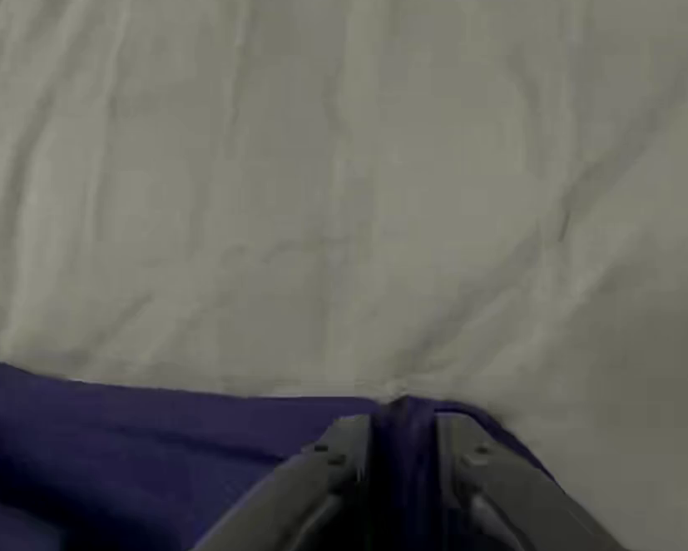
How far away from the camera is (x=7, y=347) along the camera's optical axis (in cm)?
14.9

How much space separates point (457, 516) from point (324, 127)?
0.332ft

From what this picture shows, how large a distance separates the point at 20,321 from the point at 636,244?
0.20 metres

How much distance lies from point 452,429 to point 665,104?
4.14 inches

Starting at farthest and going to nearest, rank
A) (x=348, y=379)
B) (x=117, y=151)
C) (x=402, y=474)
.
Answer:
(x=117, y=151) → (x=348, y=379) → (x=402, y=474)

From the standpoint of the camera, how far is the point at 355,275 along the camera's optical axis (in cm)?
12.2

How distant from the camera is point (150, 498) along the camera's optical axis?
126mm

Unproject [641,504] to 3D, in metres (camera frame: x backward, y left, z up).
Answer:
(-0.100, -0.075, -0.064)

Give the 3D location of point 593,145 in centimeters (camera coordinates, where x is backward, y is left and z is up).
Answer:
(-11.0, -6.6, 3.4)

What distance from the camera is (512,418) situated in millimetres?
110

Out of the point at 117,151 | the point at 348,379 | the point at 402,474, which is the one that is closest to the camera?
the point at 402,474

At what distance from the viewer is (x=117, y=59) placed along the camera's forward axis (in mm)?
147

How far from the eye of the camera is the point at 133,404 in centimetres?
13.2

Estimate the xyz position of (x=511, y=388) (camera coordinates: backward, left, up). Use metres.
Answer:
(-0.111, -0.041, -0.029)

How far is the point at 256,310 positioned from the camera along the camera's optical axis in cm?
12.7

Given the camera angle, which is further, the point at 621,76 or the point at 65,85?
the point at 65,85

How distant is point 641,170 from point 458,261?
5.6 cm

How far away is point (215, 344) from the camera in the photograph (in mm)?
129

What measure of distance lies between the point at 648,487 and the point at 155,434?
136mm

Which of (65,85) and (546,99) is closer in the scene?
(546,99)

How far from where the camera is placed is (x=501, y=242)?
0.11 meters

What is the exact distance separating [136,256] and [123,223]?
12mm

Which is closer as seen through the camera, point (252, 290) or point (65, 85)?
point (252, 290)
